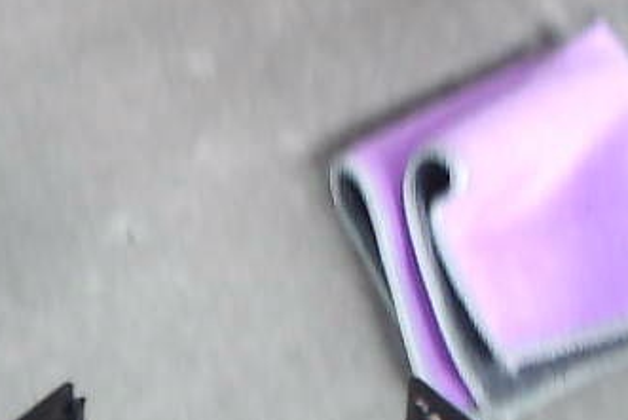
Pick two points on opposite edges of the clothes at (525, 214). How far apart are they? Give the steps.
Physical size ≈ 12.2 cm
Edge pixels: (465, 86), (597, 368)
Size in the image = √((597 − 465)² + (368 − 86)²) = 311 px
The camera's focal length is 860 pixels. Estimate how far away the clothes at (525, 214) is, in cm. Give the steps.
Distance from the camera = focal length × physical size / size in the image = 860 × 12.2 / 311 = 33.7 cm
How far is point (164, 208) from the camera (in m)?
0.319
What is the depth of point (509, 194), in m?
0.335
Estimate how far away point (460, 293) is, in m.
0.321
